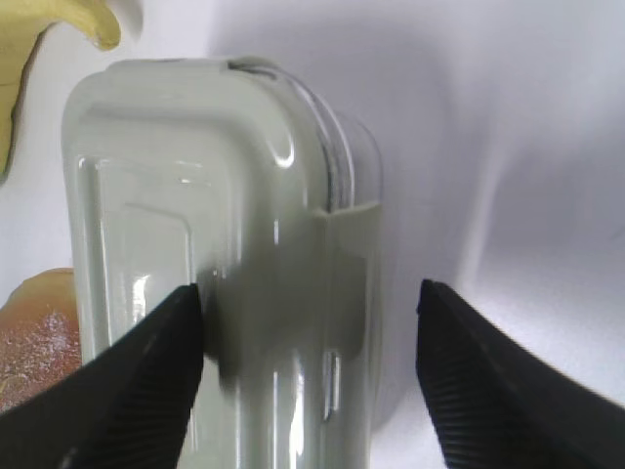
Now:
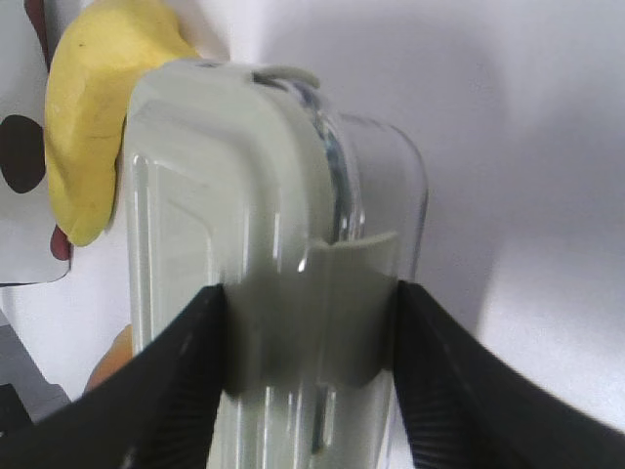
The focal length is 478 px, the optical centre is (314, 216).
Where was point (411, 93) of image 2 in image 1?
[316, 72]
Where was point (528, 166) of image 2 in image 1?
[408, 146]
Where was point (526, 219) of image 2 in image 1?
[404, 190]
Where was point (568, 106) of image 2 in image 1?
[441, 97]
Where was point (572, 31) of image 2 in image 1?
[448, 35]
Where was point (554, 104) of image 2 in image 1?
[430, 95]
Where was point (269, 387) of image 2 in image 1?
moved
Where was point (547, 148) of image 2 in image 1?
[423, 131]
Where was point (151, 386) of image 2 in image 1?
on the gripper
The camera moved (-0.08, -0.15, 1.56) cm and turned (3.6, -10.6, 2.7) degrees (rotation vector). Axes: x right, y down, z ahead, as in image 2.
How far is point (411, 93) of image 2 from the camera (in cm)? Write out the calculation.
Same point in image 1: (316, 72)
Lens distortion: small
Corrected for the turn = (316, 72) rotated by (-3.6, 10.6, -2.7) degrees = (399, 100)
Disparity in x = 399 - 411 = -12 px
Pixels from centre = 399 - 314 = 85 px
Depth = (focal length * move right - pixels from centre * move ahead) / disparity = (478 * (-0.08) - 85 * 1.56) / (-12) = (-38.24 - 132.6) / (-12) = -170.84 / (-12) = 14.2 cm
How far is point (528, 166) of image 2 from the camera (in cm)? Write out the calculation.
Same point in image 1: (408, 146)
Lens distortion: small
Corrected for the turn = (408, 146) rotated by (-3.6, 10.6, -2.7) degrees = (500, 167)
Disparity in x = 500 - 528 = -28 px
Pixels from centre = 500 - 314 = 186 px
Depth = (focal length * move right - pixels from centre * move ahead) / disparity = (478 * (-0.08) - 186 * 1.56) / (-28) = (-38.24 - 290.16) / (-28) = -328.4 / (-28) = 11.7 cm
